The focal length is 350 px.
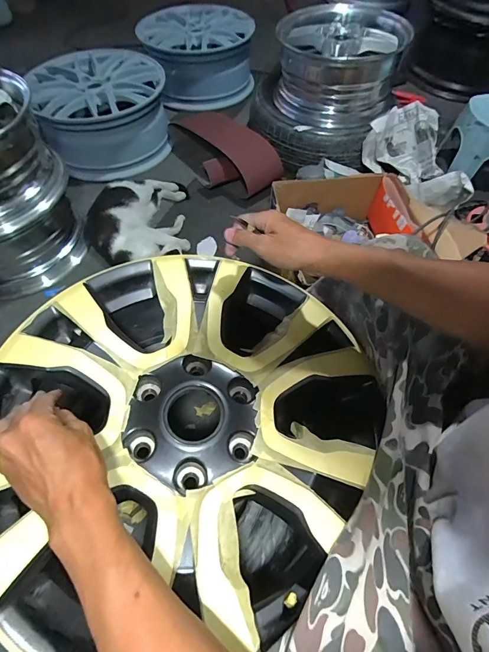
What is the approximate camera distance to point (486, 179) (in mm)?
1373

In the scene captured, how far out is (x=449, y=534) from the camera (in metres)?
0.343

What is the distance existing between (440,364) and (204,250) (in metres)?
0.773

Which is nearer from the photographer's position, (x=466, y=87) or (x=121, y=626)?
(x=121, y=626)

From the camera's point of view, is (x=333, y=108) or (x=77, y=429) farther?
(x=333, y=108)

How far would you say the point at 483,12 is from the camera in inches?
51.97

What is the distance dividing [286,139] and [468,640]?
124.2 cm

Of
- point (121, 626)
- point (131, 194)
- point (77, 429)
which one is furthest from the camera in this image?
point (131, 194)

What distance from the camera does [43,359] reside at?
41.0cm

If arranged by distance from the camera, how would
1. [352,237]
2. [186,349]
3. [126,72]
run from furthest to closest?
[126,72] > [352,237] > [186,349]

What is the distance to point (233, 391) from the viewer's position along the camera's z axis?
0.484 meters

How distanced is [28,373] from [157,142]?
112.3cm

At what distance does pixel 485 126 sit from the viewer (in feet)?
3.500

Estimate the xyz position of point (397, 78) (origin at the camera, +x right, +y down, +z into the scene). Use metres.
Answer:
(0.702, -1.132, 1.594)

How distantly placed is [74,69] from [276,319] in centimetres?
130.6

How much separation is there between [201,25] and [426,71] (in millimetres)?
989

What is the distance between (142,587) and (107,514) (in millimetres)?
62

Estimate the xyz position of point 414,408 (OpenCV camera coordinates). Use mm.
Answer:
(211, 103, 431)

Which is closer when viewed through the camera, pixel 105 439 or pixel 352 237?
pixel 105 439

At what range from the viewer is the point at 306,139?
1134 mm

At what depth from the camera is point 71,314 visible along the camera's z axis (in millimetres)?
446

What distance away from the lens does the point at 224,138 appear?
1.165 metres

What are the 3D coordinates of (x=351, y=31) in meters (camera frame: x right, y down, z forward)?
(0.347, -0.956, 1.127)
